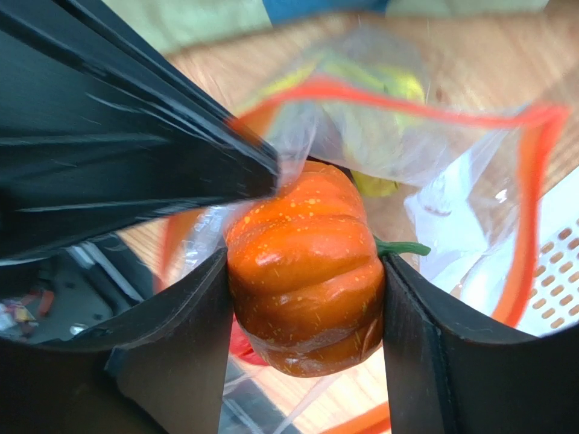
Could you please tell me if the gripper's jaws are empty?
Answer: No, they are not.
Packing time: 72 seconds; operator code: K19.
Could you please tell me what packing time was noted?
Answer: The packing time noted was 72 seconds.
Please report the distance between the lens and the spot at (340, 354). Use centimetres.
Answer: 11.3 cm
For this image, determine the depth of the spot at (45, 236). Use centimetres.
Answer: 10.0 cm
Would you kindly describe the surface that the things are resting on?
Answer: They are on a light brown surface that looks like wood.
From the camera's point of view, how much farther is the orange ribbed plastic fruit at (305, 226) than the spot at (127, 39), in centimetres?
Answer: 2.2 cm
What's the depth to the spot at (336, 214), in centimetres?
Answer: 11.9 cm
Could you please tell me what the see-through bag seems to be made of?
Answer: Thin clear plastic
